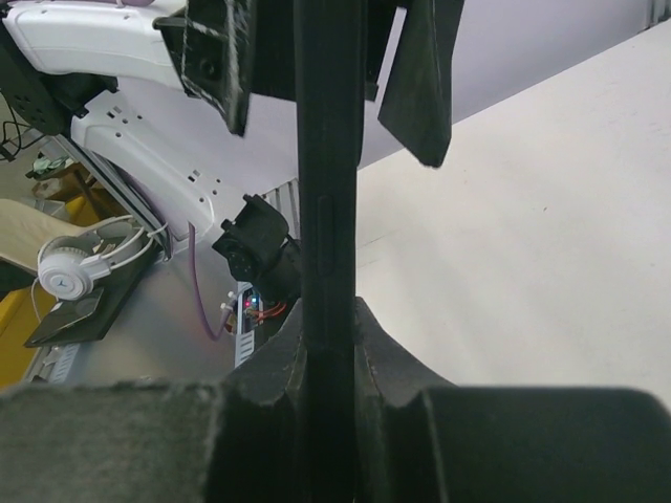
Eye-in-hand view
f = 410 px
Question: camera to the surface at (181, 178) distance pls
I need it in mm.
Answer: Around 464 millimetres.

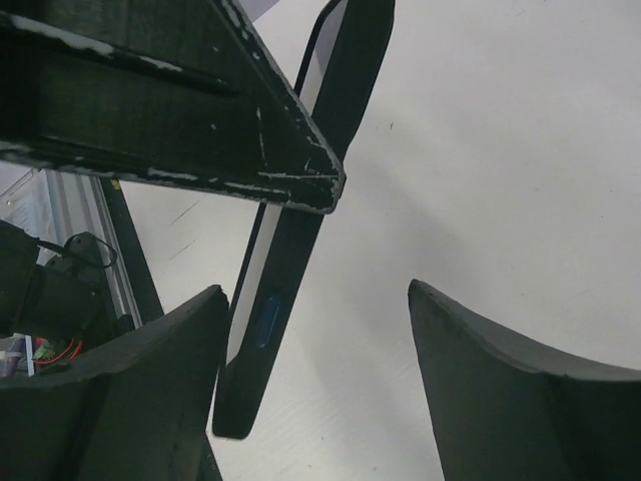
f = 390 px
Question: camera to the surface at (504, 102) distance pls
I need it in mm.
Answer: Around 320 millimetres.

